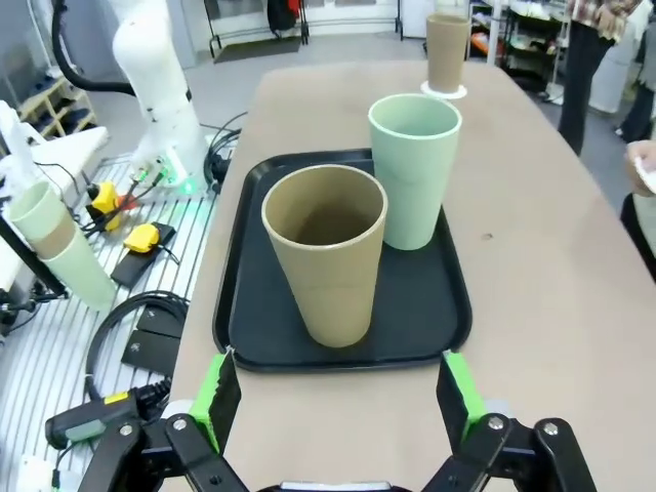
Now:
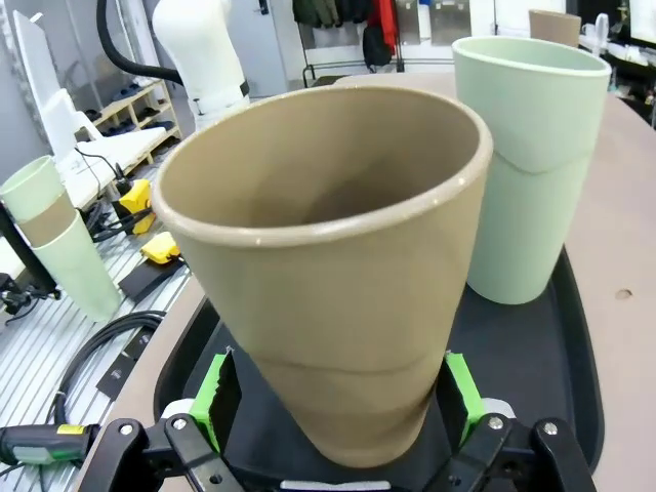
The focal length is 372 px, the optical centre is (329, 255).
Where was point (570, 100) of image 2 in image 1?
[430, 151]
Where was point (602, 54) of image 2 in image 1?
[503, 11]
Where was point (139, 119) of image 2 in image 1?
[57, 111]
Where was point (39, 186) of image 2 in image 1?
[48, 208]
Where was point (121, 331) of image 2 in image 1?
[126, 313]
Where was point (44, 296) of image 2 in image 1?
[51, 299]
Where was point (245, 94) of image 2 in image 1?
[189, 100]
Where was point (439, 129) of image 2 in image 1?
[366, 188]
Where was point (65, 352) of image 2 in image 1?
[78, 341]
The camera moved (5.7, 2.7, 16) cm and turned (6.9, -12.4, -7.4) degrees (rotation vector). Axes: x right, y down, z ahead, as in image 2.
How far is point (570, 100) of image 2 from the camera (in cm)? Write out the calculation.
Same point in image 1: (430, 151)
Lens distortion: too large to triangulate
Estimated depth ≈ 12.3 cm
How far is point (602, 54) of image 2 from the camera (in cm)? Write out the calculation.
Same point in image 1: (503, 11)
Lens distortion: too large to triangulate
Estimated depth ≈ 182.2 cm
